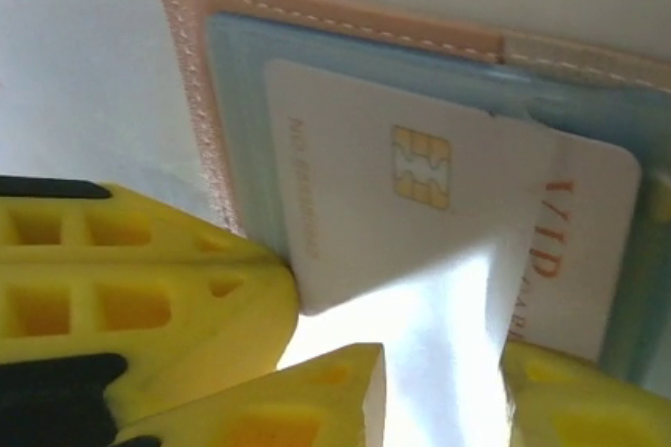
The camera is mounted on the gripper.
How far apart sideways are the gripper tips and the white credit card at <354, 185>, and in what direction, in centimeters? Answer: left: 1.3
What 3D move, in the hand's own frame, puts the fingertips on the card holder at <324, 14>, in centimeters? Answer: left: 1.7, then up: 5.0, then forward: 2.0
For the gripper to line up with the white credit card at <354, 185>, what vertical move in the tool frame is needed, in centimeters? Answer: up: 2.5
If we only count the gripper's forward direction, how far is the white credit card at <354, 185> from the fingertips, in centimeters? Answer: 1.4
